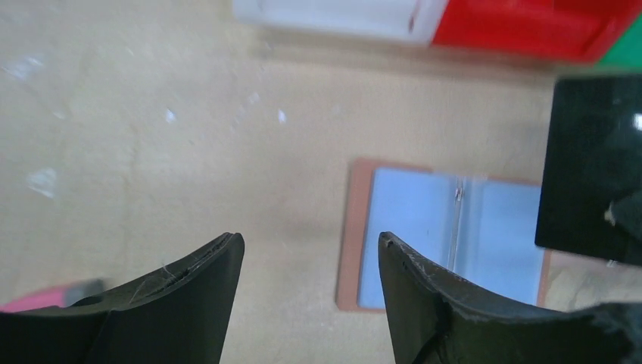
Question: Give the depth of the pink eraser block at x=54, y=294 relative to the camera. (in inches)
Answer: 7.1 in.

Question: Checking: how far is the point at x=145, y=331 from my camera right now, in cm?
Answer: 6.8 cm.

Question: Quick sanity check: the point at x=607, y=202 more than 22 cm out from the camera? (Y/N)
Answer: N.

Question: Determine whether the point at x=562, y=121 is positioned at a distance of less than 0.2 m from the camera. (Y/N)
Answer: Y.

